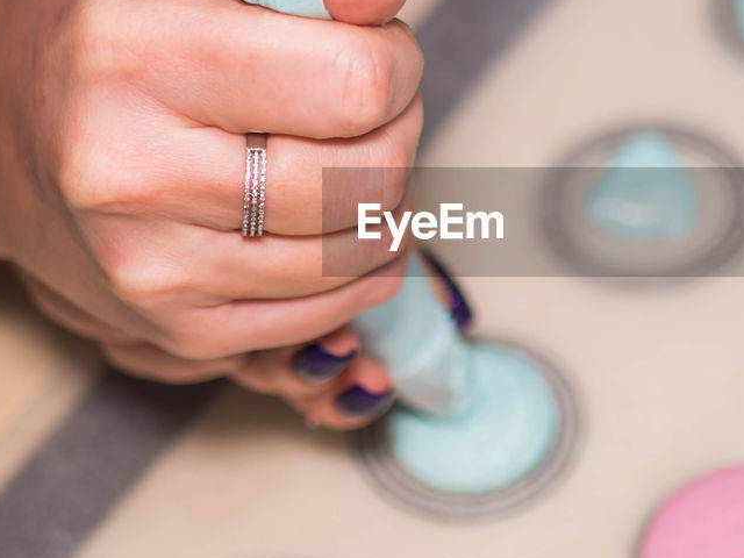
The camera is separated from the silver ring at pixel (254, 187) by 40.4 cm.
